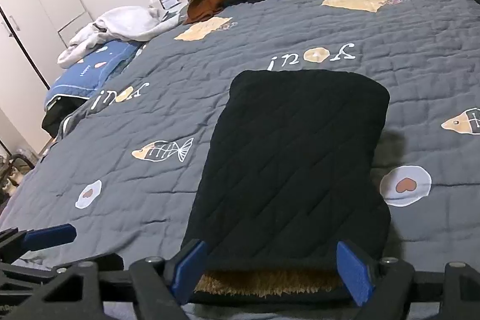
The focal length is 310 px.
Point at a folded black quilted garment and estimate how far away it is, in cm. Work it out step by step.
Pixel: (297, 151)
Edges: (196, 191), (378, 189)
Size in pixels = sqrt((378 - 196)^2 + (191 - 189)^2) = 182 px
Actual size ≈ 19.7 cm
Distance from the camera = focal length * actual size / size in pixels = 310 * 19.7 / 182 = 33.6 cm
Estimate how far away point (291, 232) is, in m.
0.285
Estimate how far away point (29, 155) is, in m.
1.716
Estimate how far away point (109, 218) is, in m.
0.469
